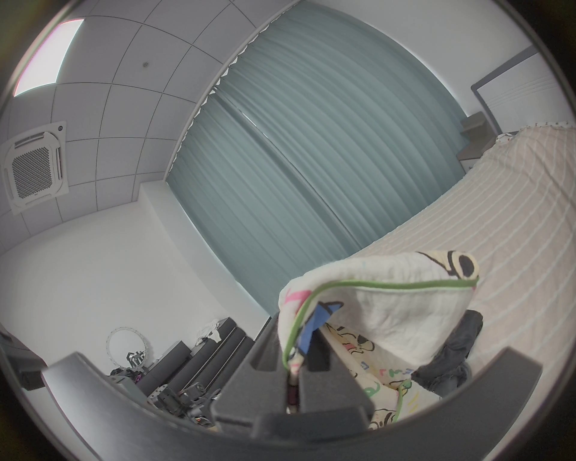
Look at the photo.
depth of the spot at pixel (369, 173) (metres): 1.222
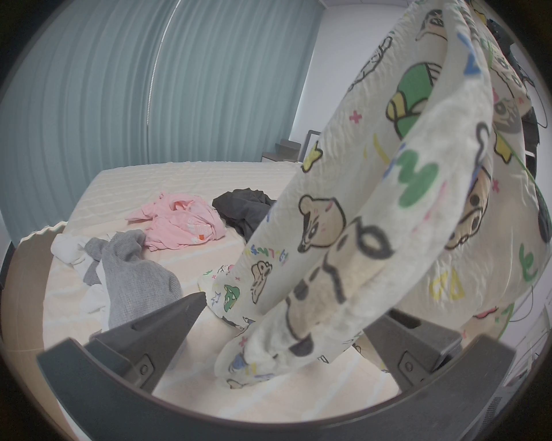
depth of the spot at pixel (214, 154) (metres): 1.357
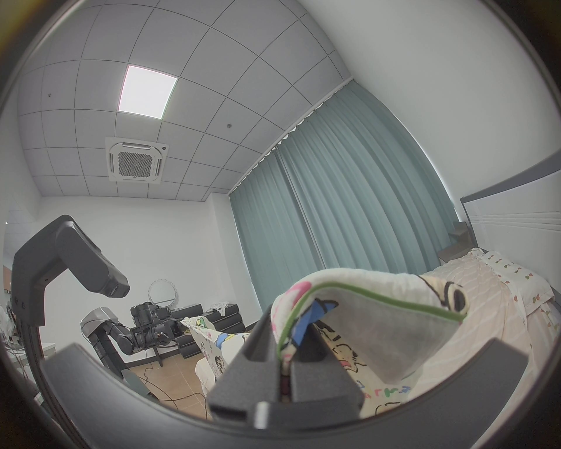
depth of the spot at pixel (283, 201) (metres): 2.424
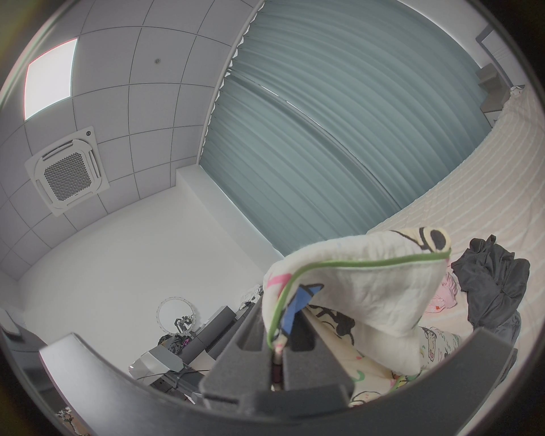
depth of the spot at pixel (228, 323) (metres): 1.423
